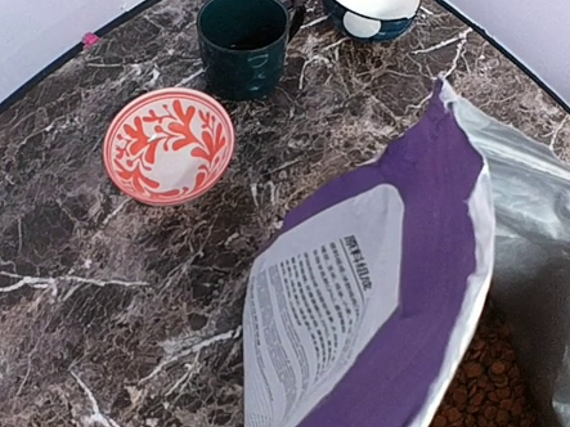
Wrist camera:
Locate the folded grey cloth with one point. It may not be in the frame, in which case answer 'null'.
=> null
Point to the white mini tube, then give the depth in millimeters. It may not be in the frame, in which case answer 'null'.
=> null
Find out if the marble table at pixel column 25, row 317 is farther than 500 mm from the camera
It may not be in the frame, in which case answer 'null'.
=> no
